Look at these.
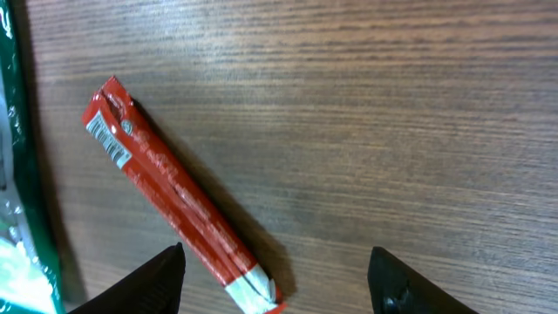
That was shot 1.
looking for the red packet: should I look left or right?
left
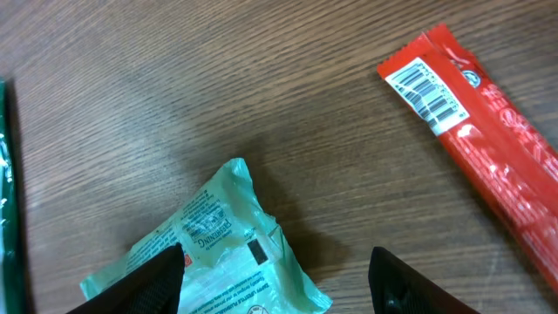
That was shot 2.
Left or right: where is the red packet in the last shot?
right
